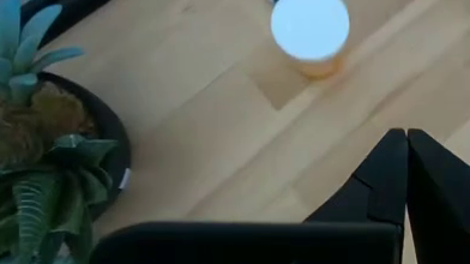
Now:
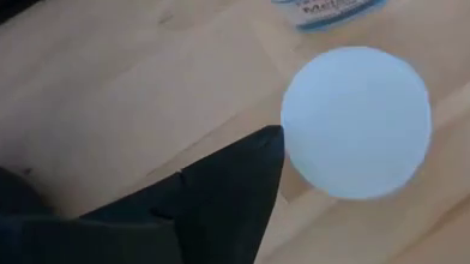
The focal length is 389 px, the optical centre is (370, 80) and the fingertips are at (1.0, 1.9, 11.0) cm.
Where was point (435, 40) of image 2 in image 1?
[359, 2]
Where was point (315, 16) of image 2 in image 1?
out of view
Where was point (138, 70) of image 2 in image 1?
[172, 39]
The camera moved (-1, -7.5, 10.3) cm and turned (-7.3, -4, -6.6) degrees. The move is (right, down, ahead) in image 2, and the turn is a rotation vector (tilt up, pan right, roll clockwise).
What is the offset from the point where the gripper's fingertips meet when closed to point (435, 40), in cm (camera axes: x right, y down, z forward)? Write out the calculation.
Same point in image 1: (359, 2)
Lens distortion: small
With the camera's turn undone = (359, 2) rotated by (7.3, 4, 6.6) degrees = (399, -50)
Disparity in y = -50 − 40 = -90 px
Pixels from centre = -50 − 80 = -130 px
Depth = (focal length × move down − pixels from centre × move ahead) / disparity = (389 × (-7.5) − (-130) × 10.3) / (-90) = (-2917.5 − (-1339)) / (-90) = -1578.5 / (-90) = 17.5 cm
Right of the camera = (x − centre x) × depth / focal length = (435 − 370) × 17.5 / 389 = 2.9 cm
Down from the camera = (y − centre y) × depth / focal length = (40 − 80) × 17.5 / 389 = -1.8 cm
From the fingertips = (right, down, depth) − fingertips = (2.9, -1.8, 17.5) − (1.0, 1.9, 11.0) = (1.9, -3.7, 6.5) cm
Would closing now pinch that exact spot? no
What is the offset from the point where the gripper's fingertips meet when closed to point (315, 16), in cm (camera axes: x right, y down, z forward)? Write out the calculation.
Same point in image 1: out of view, so can't triangulate
Depth ≈ 15.3 cm
Right of the camera = (x − centre x) × depth / focal length = (315 − 370) × 15.3 / 389 = -2.2 cm
Down from the camera = (y − centre y) × depth / focal length = (16 − 80) × 15.3 / 389 = -2.5 cm
From the fingertips = (right, down, depth) − fingertips = (-2.2, -2.5, 15.3) − (1.0, 1.9, 11.0) = (-3.2, -4.4, 4.3) cm
Would closing now pinch that exact spot? no
